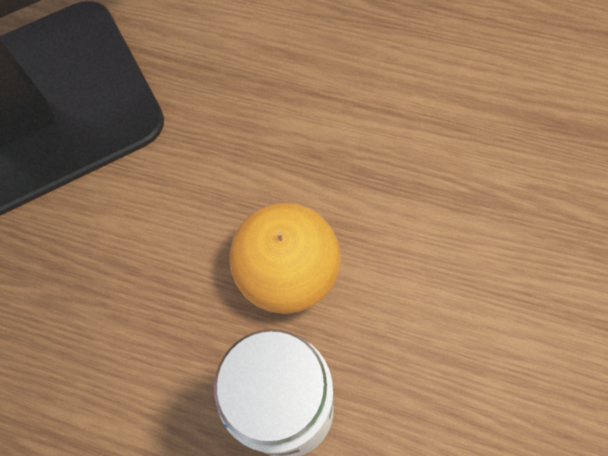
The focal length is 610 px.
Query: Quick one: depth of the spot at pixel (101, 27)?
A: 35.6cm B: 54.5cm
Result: B: 54.5cm
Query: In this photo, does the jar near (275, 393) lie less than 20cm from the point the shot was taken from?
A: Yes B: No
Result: B: No
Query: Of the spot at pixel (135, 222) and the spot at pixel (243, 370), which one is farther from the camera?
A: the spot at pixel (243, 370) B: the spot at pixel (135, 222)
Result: B: the spot at pixel (135, 222)
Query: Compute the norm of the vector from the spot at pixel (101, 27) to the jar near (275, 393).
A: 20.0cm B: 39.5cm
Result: B: 39.5cm
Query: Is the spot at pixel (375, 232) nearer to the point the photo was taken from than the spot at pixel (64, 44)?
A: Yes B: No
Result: A: Yes
